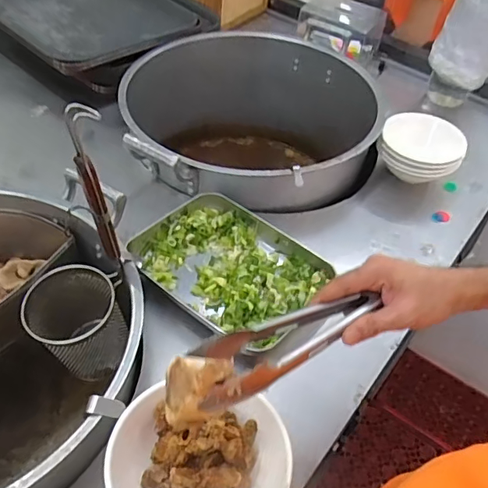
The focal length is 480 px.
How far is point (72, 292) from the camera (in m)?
0.532
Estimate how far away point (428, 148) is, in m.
0.797
